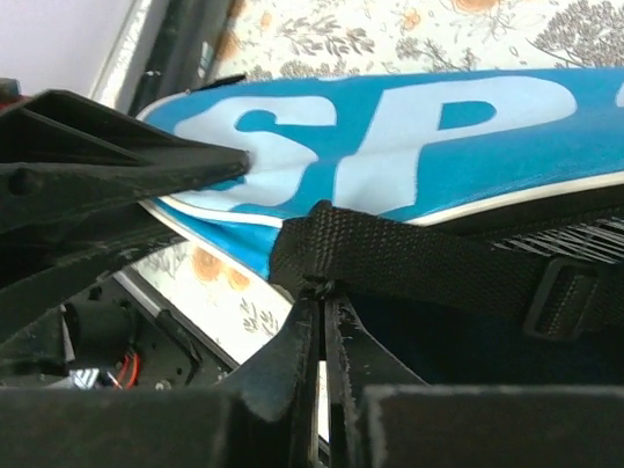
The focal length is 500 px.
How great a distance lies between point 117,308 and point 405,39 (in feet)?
1.123

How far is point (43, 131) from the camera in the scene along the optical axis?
177mm

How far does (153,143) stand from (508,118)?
133mm

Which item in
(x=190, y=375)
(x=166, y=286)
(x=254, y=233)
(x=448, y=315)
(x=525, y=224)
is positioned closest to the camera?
(x=525, y=224)

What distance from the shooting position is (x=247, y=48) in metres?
0.461

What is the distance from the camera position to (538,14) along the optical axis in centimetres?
32.1

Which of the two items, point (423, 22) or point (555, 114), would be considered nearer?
point (555, 114)

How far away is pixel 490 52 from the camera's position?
1.100 feet

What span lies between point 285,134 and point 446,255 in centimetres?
9.3

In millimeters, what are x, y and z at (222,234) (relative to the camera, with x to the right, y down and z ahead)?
(-29, 0, 165)

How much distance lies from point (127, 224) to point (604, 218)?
15.4 cm

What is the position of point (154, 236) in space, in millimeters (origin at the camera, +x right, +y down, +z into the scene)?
(-57, 1, 183)

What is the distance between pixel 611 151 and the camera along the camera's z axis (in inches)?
5.41

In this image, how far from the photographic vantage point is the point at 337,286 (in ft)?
0.440

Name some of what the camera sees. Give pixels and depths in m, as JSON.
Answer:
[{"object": "black strap", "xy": [437, 270], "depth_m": 0.133}]

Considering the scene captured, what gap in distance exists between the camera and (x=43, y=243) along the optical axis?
16.9 cm

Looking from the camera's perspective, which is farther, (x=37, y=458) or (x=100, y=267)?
(x=100, y=267)

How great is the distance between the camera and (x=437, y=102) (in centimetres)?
19.0
